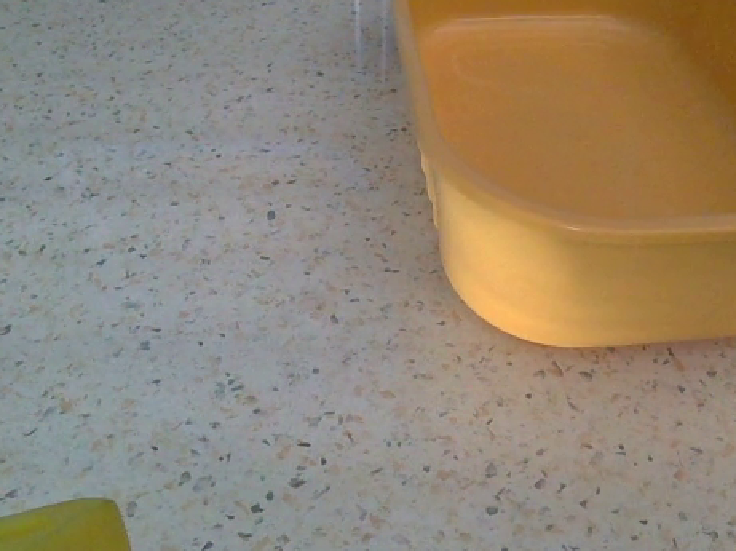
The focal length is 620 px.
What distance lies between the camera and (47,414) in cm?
18.6

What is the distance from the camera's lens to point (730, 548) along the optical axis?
0.498 ft

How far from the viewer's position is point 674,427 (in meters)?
0.177

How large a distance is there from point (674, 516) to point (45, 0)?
404 millimetres

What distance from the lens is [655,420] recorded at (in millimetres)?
179

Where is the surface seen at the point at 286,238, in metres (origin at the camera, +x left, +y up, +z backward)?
(0.030, 0.013, -0.235)

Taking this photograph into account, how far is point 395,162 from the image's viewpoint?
10.47 inches

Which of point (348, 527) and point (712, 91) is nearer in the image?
point (348, 527)

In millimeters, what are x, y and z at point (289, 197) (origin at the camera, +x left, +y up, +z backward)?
(30, 31, -251)

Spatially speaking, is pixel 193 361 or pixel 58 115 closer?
pixel 193 361

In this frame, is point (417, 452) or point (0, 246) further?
point (0, 246)

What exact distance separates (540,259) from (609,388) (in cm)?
6.0

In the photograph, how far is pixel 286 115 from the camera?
291mm

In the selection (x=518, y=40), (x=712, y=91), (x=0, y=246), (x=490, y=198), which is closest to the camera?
(x=490, y=198)

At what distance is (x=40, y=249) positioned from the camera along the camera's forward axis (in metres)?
0.233

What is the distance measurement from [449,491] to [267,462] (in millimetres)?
51

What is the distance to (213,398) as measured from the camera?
18.8 centimetres

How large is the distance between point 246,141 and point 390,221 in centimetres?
8.0

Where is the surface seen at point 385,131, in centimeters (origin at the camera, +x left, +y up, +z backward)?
(-0.8, 6.4, -28.2)

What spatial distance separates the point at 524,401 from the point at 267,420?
0.077 m

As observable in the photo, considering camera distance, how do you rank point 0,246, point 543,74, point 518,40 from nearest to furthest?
point 0,246 < point 543,74 < point 518,40

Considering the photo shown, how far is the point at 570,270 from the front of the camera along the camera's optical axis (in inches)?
6.17

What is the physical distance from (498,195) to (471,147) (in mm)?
127
